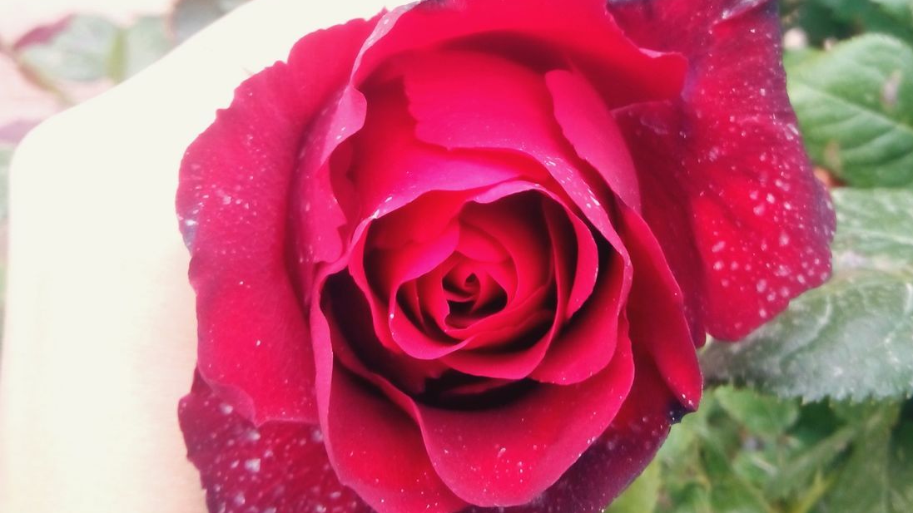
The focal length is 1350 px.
Question: Find the distance between point (x=118, y=228) and the camera.
Answer: around 20.3 centimeters

Question: Compute the norm of the vector from the green leaf at (x=866, y=337) to the pink petal at (x=257, y=228).
Answer: around 9.7 centimeters

Question: The green leaf at (x=866, y=337) vs the pink petal at (x=257, y=228), which is nearer the lens?
Answer: the pink petal

Question: Depth reading at point (x=81, y=485)?
Answer: around 19.5 centimeters

Question: If I drew a straight line from point (x=468, y=268) to point (x=81, y=485), how long would it be?
Answer: around 7.0 centimeters

Question: How much distance separates the camera from point (x=468, y=268)?
Answer: around 16.9 centimeters

